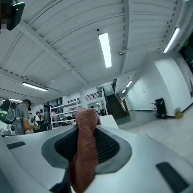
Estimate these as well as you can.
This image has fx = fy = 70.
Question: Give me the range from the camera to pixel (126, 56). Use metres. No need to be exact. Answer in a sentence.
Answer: The depth is 2.1 metres.

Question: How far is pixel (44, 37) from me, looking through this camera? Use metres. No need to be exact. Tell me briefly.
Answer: About 0.9 metres from the camera.

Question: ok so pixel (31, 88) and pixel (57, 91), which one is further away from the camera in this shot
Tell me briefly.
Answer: pixel (57, 91)

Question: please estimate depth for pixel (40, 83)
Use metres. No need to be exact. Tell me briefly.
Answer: 2.5 metres.

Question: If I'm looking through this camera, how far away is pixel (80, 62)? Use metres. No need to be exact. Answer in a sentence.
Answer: Pixel (80, 62) sits about 2.1 metres away.

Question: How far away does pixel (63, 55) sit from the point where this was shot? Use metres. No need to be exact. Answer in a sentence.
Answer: That's 1.6 metres.

